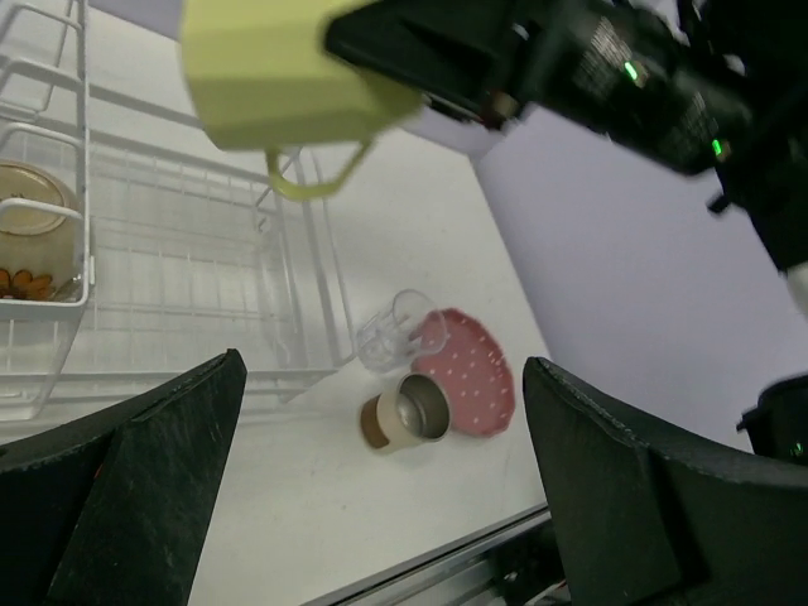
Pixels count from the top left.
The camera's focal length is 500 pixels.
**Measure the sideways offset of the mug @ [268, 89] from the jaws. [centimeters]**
5.9 to the left

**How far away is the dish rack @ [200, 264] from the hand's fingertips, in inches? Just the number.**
17.3

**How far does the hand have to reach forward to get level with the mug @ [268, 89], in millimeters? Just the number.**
145

